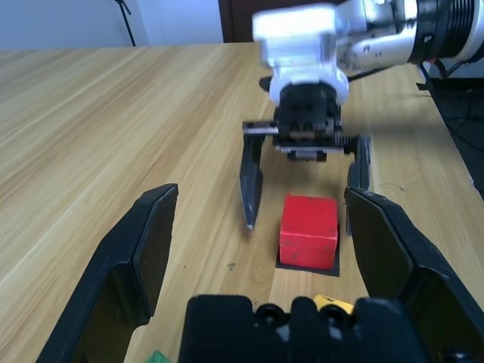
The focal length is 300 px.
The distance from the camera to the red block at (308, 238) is 20.3 cm.
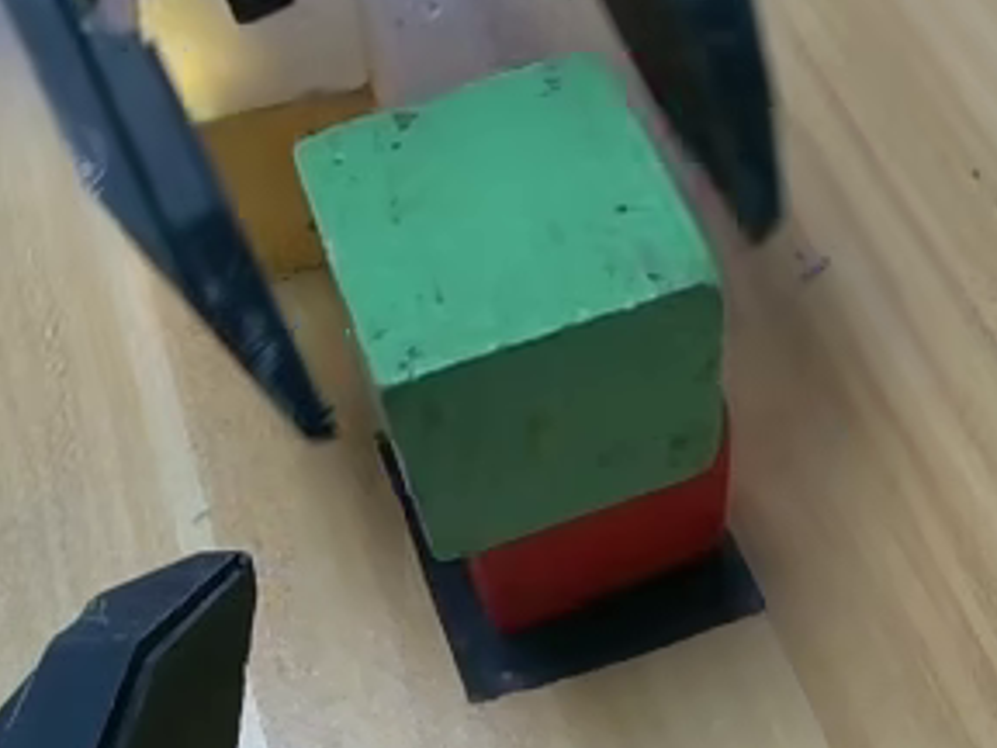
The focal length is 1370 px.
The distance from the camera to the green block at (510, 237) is 14.8 cm.
